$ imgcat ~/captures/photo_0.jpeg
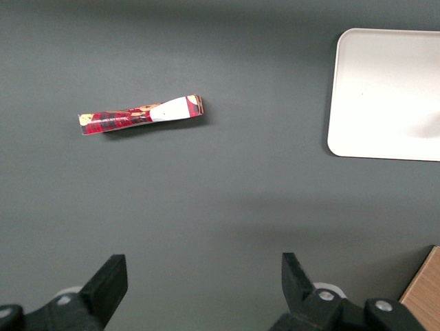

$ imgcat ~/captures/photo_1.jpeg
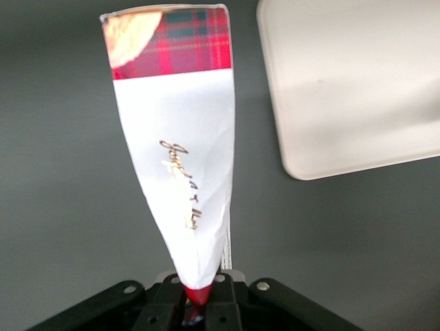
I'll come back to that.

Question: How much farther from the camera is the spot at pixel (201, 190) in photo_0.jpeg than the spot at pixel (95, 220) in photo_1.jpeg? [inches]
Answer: 6.4 inches

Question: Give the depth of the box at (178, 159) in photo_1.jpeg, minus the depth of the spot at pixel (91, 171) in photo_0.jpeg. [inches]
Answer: -20.3 inches

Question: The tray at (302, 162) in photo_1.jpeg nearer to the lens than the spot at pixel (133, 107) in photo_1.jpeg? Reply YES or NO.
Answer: NO

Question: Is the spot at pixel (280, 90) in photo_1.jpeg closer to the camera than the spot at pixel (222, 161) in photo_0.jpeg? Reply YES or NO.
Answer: YES

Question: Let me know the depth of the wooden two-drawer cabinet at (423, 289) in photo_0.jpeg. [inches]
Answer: around 23.8 inches

